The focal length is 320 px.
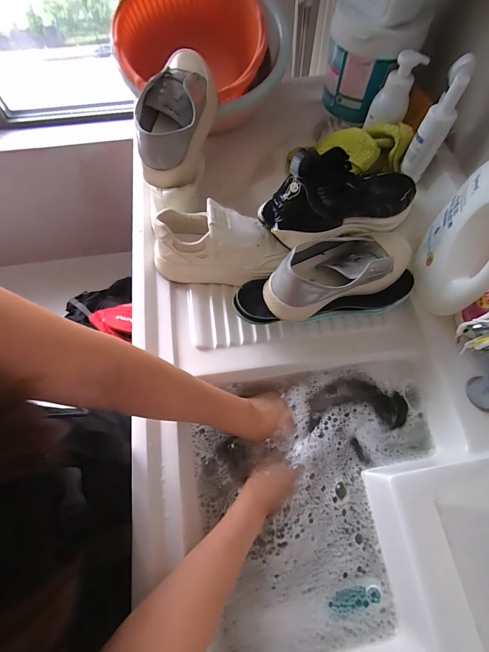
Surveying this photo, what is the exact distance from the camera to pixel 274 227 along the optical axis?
46.7 centimetres

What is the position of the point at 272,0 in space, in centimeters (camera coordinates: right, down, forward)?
(6.6, -76.1, 74.7)

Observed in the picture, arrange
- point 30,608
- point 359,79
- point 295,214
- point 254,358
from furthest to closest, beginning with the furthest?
1. point 359,79
2. point 254,358
3. point 295,214
4. point 30,608

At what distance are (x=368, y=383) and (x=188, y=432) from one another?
29.9 cm

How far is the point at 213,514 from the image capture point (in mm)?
457

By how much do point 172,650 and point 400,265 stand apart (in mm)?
532

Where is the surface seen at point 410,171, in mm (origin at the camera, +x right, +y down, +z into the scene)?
(316, -294, 610)

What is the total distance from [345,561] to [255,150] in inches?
30.07

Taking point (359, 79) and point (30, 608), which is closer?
point (30, 608)

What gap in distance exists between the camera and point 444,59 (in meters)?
0.618

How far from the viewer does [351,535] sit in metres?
0.444

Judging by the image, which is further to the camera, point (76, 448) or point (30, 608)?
point (76, 448)

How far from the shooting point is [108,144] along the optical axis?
1163mm

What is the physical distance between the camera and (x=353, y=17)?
590 millimetres

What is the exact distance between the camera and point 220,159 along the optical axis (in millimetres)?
689

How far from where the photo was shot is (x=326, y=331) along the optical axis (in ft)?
1.722

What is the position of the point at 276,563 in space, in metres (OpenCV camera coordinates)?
(0.043, 0.321, 0.433)

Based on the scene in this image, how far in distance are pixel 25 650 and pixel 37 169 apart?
147.2 centimetres

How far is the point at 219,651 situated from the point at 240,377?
0.350m

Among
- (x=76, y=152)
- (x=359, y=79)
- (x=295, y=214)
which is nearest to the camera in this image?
(x=295, y=214)

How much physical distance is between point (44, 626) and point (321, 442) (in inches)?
15.26

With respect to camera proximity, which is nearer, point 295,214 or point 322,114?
point 295,214

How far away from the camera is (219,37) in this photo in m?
0.709
